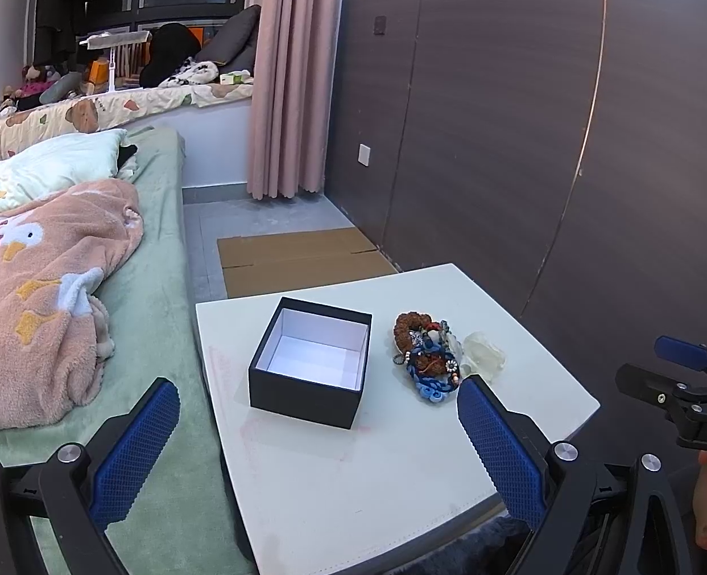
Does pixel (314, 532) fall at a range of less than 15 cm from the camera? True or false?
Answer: False
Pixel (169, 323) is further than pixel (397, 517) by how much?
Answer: Relative to the camera, pixel (169, 323) is deeper than pixel (397, 517) by 15.6 cm.
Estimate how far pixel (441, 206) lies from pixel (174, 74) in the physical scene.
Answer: The segment joining pixel (174, 74) and pixel (441, 206) has a length of 162.8 cm.
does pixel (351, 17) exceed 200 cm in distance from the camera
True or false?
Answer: False
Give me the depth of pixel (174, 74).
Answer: The distance between the lens and pixel (174, 74) is 151.6 cm.
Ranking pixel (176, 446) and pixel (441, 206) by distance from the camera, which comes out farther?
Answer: In this photo, of pixel (176, 446) and pixel (441, 206), the more distant one is pixel (441, 206).
